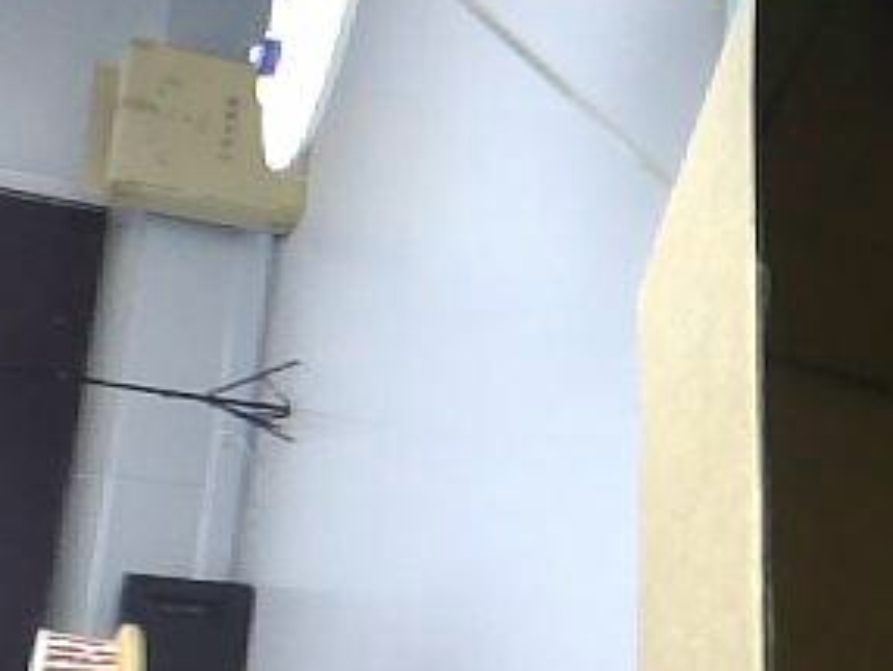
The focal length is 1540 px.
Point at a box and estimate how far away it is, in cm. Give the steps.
Location: (173, 135)
Endpoints: (187, 215), (215, 59)
Apparent size = sqrt((215 - 187)**2 + (215 - 59)**2) = 158 px
True size ~ 66.9 cm
Distance from the camera = focal length * true size / apparent size = 1540 * 66.9 / 158 = 652.1 cm
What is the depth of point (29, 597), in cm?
588.1
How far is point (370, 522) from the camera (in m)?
4.681
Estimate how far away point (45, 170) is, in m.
6.099
